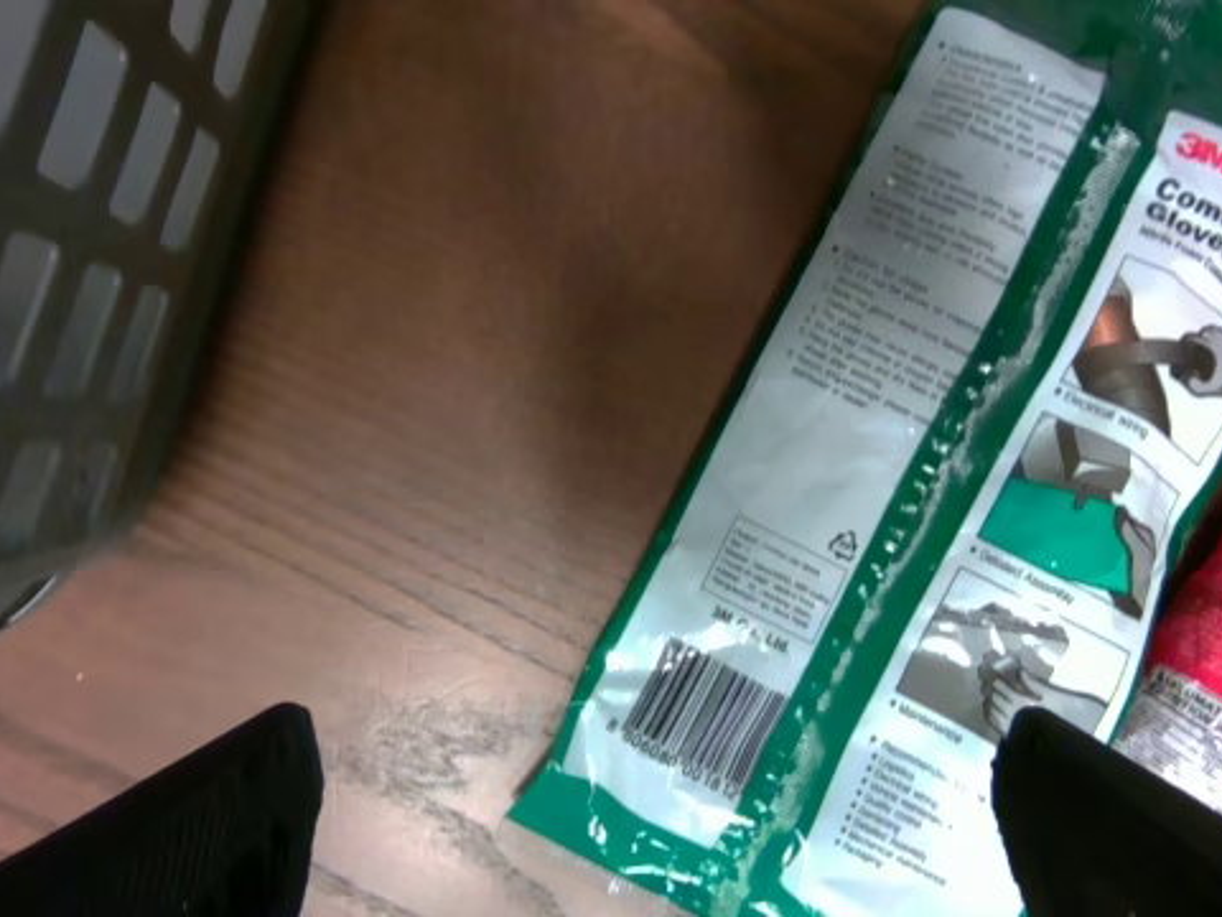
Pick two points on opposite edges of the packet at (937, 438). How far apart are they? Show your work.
Actual size ≈ 12.5 cm
Edges: (759, 347), (1170, 559)
Size in pixels = √((1170 − 759)² + (559 − 347)²) = 462 px
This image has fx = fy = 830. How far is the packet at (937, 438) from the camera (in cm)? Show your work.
Distance from the camera = focal length × actual size ÷ size in pixels = 830 × 12.5 ÷ 462 = 22.5 cm
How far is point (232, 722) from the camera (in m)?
0.231
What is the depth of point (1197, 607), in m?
0.221
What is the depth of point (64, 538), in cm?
17.7
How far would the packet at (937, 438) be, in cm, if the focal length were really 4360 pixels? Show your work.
Distance from the camera = focal length × actual size ÷ size in pixels = 4360 × 12.5 ÷ 462 = 118.0 cm
